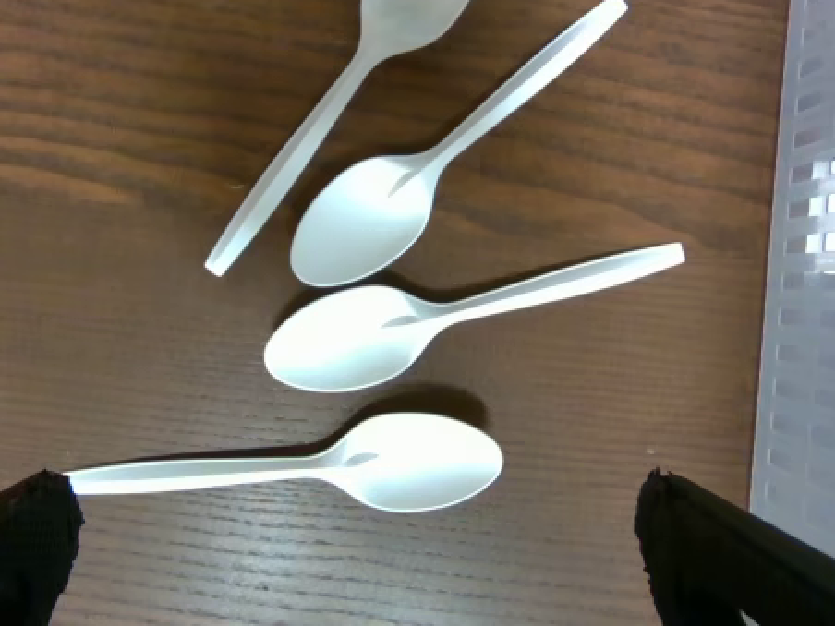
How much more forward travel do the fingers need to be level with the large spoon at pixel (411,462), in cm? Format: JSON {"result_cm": 10.4}
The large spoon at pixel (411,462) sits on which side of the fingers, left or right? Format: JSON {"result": "right"}
